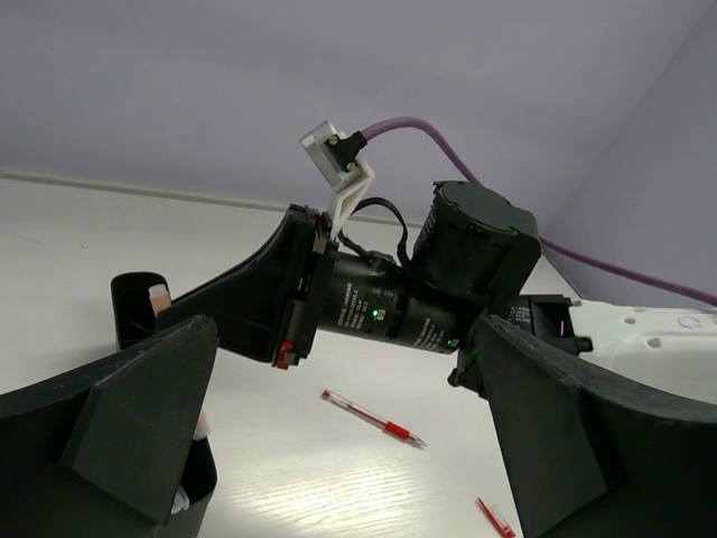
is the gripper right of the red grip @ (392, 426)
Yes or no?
No.

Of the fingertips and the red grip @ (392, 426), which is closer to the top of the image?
The fingertips.

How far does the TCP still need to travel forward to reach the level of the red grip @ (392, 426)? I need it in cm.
10.6 cm.

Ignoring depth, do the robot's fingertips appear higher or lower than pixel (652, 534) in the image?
Higher.

